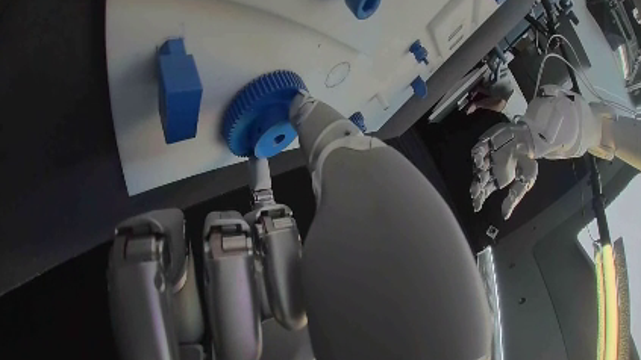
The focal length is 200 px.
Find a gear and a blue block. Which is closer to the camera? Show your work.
Gear: pixel (261, 111), depth ≈ 11.1 cm
Blue block: pixel (179, 91), depth ≈ 5.1 cm
Comparison: 5.1 < 11.1
Answer: blue block
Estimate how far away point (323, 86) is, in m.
0.15
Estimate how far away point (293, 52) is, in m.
0.10
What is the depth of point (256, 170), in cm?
13.8
